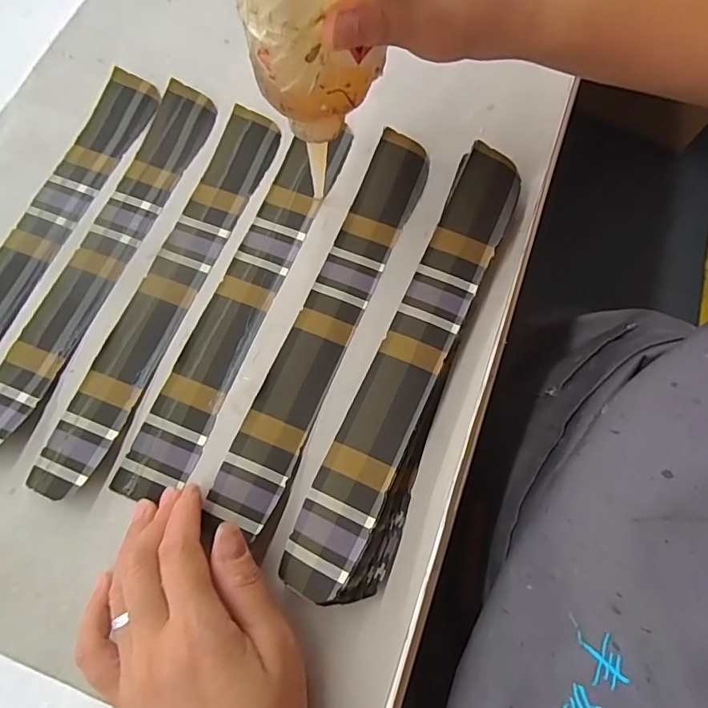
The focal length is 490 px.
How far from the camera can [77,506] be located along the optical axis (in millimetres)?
258

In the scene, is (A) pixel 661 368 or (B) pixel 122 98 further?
(B) pixel 122 98

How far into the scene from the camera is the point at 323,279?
297 millimetres

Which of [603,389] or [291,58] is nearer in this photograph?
[291,58]

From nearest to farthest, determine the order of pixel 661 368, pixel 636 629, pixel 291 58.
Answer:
pixel 636 629 < pixel 291 58 < pixel 661 368

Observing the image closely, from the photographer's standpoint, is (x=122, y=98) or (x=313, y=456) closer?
(x=313, y=456)

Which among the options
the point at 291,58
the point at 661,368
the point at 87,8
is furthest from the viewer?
the point at 87,8

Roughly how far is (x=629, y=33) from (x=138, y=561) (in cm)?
34.7

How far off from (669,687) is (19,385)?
0.326 meters

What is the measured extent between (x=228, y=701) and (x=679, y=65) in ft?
1.228

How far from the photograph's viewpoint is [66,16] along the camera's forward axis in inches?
14.35

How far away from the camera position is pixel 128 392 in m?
0.275

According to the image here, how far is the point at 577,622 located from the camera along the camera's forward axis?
18.8 cm

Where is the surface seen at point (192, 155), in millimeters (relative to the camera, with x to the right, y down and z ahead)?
(-107, -132, 325)

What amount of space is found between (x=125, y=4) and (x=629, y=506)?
46.3 centimetres

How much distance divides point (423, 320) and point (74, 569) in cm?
22.1

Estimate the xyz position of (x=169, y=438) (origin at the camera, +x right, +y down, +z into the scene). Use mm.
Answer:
(-101, 46, 268)

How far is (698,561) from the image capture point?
6.73 inches

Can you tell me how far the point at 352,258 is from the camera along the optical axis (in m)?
0.301

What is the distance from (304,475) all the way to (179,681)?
10.0cm

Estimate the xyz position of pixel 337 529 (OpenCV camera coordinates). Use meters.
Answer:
(-0.008, 0.083, 0.232)

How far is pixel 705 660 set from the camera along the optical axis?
158 mm

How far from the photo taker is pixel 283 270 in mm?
300
